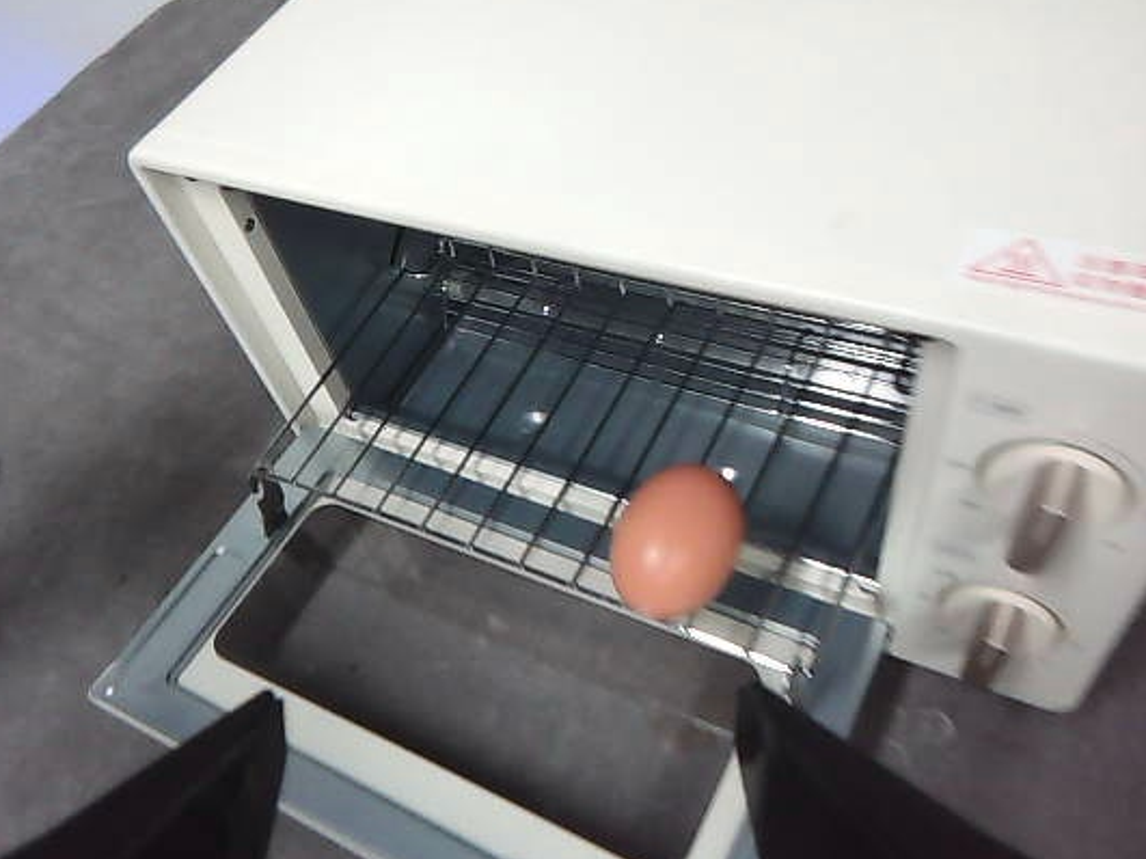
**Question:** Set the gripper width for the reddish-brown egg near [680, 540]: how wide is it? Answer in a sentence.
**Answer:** From the image, the width of the reddish-brown egg near [680, 540] is estimated at 4.8cm.

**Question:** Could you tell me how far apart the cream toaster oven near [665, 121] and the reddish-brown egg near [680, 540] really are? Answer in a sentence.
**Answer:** Between the cream toaster oven near [665, 121] and the reddish-brown egg near [680, 540], the distance is 13.8cm.

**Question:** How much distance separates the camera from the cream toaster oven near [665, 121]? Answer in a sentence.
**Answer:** The range from the camera to the cream toaster oven near [665, 121] is 30.4cm.

